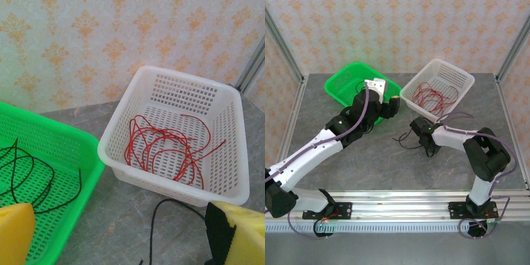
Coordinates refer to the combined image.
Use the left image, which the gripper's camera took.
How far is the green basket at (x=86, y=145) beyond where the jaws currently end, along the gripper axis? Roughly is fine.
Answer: Moving straight along its axis, the tool tip reaches the level of the green basket at (x=86, y=145) after 293 mm.
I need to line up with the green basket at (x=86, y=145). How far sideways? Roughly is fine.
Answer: Centering the tool tip on the green basket at (x=86, y=145) calls for a sideways translation of 61 mm to the left.
